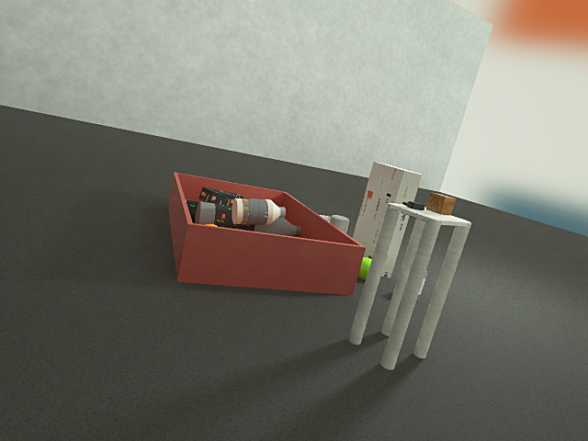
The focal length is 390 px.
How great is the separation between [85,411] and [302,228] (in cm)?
85.9

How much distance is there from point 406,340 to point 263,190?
2.608 ft

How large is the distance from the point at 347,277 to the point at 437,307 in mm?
256

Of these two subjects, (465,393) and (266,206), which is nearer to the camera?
(465,393)

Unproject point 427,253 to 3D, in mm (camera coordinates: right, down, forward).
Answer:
(203, 49, 587)

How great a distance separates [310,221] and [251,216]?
0.214m

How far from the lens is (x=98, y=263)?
2.494 ft

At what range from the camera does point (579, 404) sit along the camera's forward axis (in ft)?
2.175

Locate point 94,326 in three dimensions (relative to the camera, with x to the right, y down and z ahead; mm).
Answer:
(-287, 152, 556)

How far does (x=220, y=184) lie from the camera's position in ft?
4.364

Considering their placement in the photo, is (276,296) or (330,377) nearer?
(330,377)

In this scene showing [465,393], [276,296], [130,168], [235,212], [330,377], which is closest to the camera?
[330,377]

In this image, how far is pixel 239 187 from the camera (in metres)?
1.356

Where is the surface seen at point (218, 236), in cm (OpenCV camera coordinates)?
(-15.0, 3.2, 76.3)

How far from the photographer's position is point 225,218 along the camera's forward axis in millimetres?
1062

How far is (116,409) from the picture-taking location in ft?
1.378

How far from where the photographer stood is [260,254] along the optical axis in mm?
804

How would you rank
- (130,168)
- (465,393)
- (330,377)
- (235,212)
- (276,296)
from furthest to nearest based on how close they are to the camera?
(130,168)
(235,212)
(276,296)
(465,393)
(330,377)

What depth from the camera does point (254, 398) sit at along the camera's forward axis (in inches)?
19.24

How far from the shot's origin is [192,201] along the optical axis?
1159 millimetres

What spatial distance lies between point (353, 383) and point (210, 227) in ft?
1.259

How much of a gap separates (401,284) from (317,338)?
0.189 metres

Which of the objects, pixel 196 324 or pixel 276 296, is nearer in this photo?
pixel 196 324
